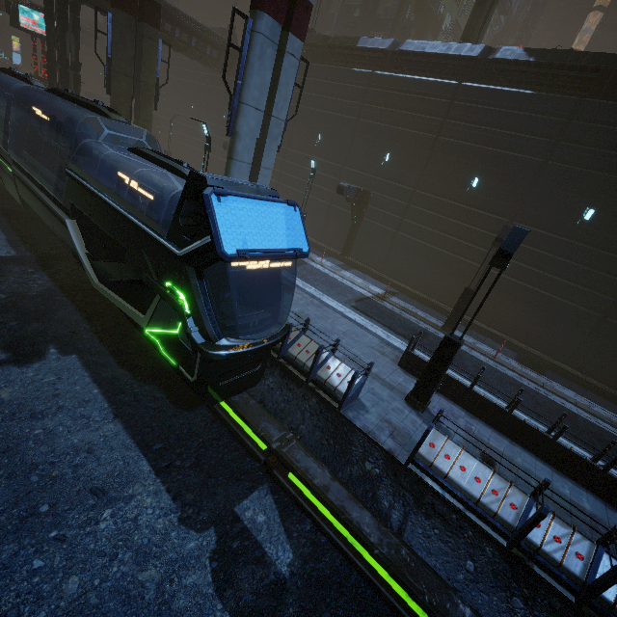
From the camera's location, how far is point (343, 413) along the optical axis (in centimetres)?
823

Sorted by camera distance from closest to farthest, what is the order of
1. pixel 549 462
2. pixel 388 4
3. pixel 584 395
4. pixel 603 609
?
pixel 603 609, pixel 549 462, pixel 584 395, pixel 388 4

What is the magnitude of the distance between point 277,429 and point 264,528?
78.7 inches

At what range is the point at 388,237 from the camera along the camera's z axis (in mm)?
21688

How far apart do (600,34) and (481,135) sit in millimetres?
66770

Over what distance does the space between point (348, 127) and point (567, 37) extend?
2561 inches

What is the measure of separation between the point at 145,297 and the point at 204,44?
27370mm

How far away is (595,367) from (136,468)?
21.0m

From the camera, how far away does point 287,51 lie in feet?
35.5

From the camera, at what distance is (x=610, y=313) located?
50.3 feet

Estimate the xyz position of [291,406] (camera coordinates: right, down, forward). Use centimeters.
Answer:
(-48, 278, 877)

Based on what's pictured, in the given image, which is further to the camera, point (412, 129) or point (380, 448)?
point (412, 129)

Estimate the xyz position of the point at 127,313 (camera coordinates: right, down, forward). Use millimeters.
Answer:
(-5118, 150, 8734)

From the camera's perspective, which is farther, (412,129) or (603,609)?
(412,129)

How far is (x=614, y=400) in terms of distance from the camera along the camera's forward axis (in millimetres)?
14492

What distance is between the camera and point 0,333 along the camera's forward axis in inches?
338

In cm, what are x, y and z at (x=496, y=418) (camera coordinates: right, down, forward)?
(586, 343, 959)

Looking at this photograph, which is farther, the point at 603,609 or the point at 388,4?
the point at 388,4

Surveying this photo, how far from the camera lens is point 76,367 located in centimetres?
830

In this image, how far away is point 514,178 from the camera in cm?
1697

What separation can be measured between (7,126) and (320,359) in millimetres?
22992

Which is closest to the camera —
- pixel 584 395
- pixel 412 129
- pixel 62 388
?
pixel 62 388

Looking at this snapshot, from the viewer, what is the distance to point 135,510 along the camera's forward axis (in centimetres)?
581
